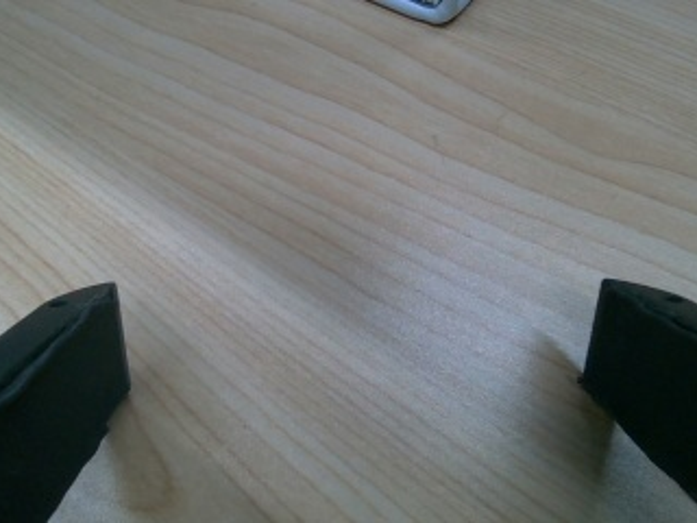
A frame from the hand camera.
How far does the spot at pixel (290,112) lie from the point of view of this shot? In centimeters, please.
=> 15.1 centimeters
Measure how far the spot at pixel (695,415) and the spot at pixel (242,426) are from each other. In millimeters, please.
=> 82 millimeters
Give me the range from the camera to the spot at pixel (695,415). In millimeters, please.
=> 67 millimeters
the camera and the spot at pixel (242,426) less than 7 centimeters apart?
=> No
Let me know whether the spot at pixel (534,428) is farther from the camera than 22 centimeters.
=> No
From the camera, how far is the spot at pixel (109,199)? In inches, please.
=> 5.2 inches
